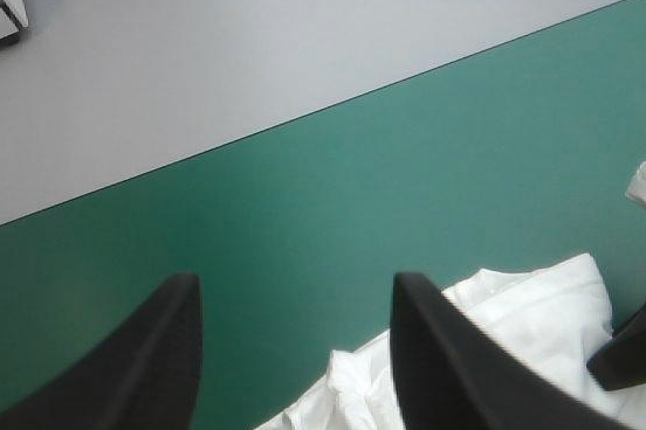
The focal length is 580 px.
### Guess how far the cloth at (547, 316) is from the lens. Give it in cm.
45.0 centimeters

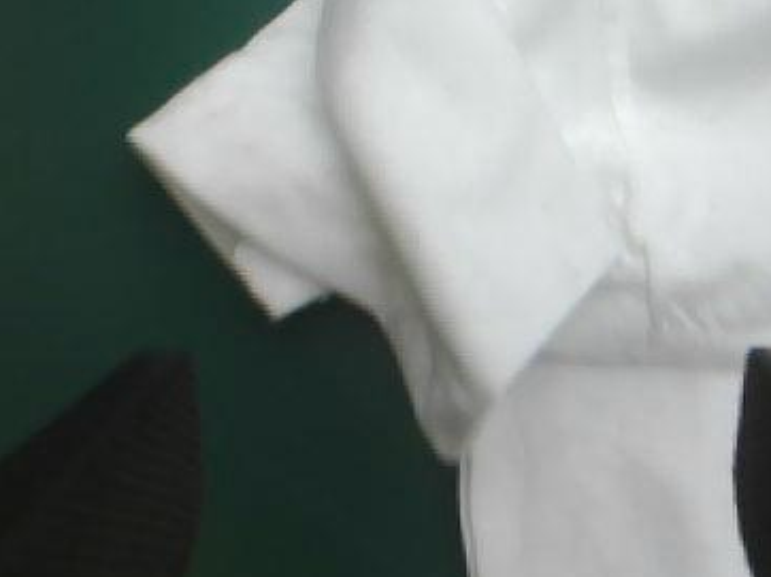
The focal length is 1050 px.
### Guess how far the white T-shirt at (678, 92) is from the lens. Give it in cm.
25.2 centimeters

